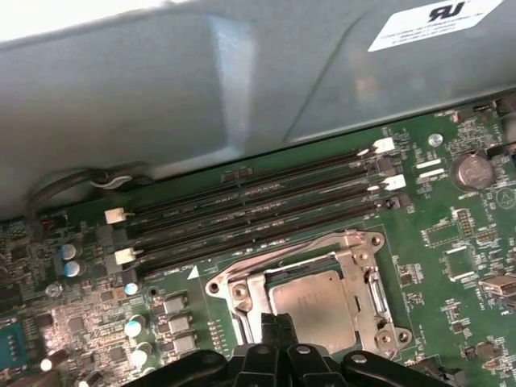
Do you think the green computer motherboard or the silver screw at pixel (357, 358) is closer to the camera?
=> It's the silver screw.
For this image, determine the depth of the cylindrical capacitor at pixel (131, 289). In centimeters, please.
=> About 16.3 cm from the camera.
